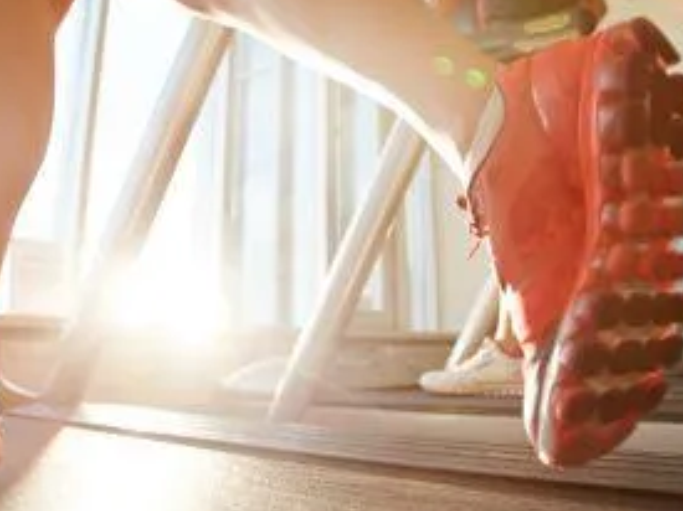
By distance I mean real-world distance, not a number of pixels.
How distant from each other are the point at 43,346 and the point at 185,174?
6.85ft

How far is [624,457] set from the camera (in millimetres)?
808

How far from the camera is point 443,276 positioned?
567 cm

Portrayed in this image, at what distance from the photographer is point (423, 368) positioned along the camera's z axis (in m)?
3.91

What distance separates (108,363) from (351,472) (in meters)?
1.80

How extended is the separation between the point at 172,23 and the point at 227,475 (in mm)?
3654

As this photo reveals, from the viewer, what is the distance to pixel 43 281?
10.00ft

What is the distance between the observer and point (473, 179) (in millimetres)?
668

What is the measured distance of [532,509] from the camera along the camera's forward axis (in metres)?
0.65

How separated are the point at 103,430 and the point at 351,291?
678mm

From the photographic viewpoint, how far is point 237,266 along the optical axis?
166 inches

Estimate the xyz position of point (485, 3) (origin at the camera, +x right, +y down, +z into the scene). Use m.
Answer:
(0.37, -0.64, 1.88)

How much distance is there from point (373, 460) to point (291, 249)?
383 centimetres

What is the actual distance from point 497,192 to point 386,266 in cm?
455

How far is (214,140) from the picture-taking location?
430 cm

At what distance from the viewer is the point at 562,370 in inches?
23.2

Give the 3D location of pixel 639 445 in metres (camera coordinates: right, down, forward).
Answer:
(0.50, 0.32, 1.33)

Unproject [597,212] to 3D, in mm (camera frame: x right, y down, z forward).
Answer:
(200, -35, 594)

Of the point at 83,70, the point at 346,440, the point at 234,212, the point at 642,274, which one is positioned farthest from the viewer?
the point at 234,212

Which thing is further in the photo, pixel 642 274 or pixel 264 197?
pixel 264 197

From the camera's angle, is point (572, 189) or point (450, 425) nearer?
point (572, 189)

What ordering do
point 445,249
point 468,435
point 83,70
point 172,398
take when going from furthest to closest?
point 445,249
point 83,70
point 172,398
point 468,435

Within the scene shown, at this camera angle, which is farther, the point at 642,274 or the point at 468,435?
the point at 468,435
